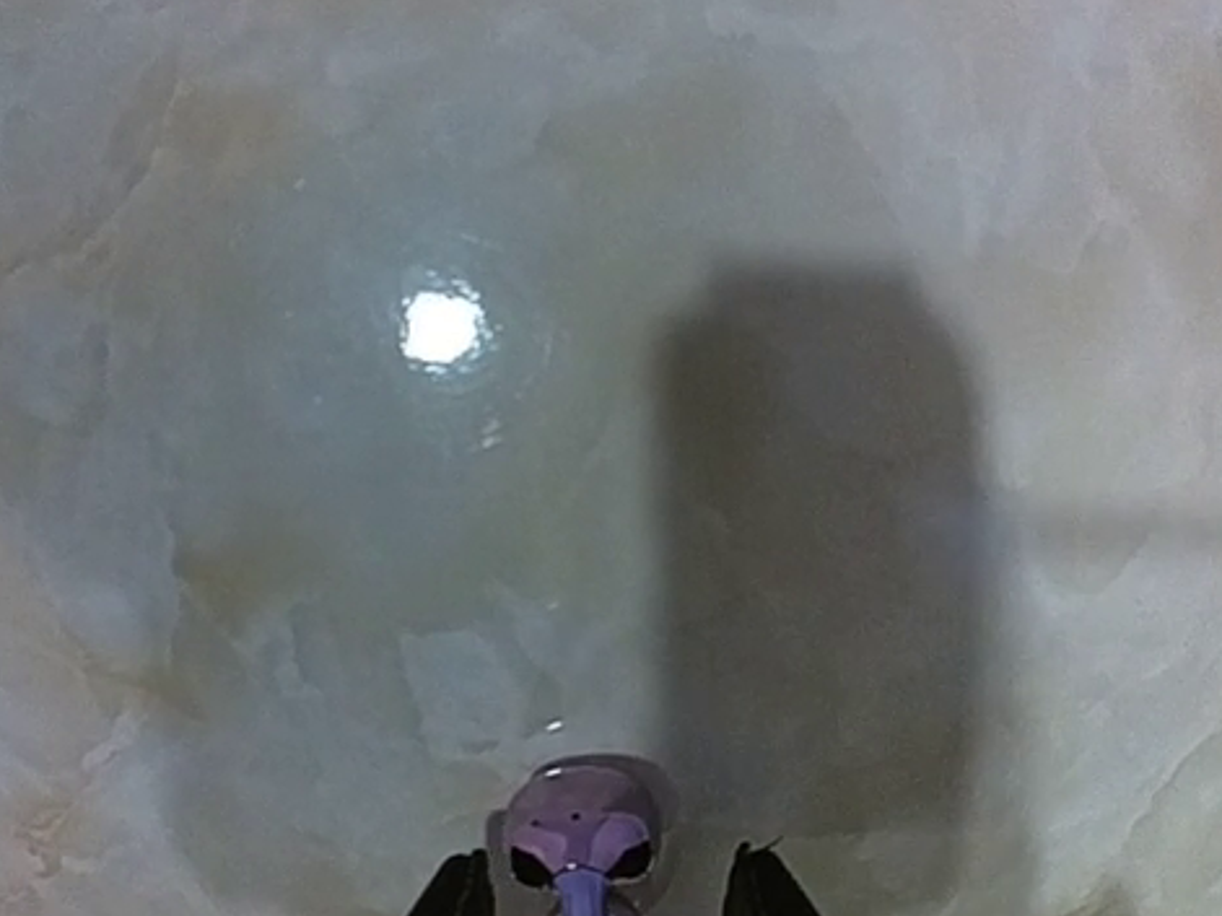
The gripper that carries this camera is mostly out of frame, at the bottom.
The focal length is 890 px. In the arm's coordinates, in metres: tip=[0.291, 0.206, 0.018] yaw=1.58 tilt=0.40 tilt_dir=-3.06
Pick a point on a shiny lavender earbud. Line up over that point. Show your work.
Shiny lavender earbud: at (585, 823)
Where the gripper would land: (609, 893)
Error right in the picture ≈ -0.003 m
Error up in the picture ≈ 0.009 m
Picture right, in the arm's axes = (cos(yaw), sin(yaw)) = (cos(1.58), sin(1.58)) = (-0.009, 1.000)
Picture up, in the arm's axes = (-sin(yaw), cos(yaw)) = (-1.000, -0.009)
Move = error right · picture right + error up · picture up = -0.003 · (-0.009, 1.000) + 0.009 · (-1.000, -0.009) = (-0.009, -0.003) m
Goal = tip + move = (0.291, 0.206) + (-0.009, -0.003) = (0.282, 0.203) m
Distance to move = √((-0.009)² + (-0.003)²) = 0.009 m
Already lined up (within 0.02 m)? 0.009 < 0.02, so yes
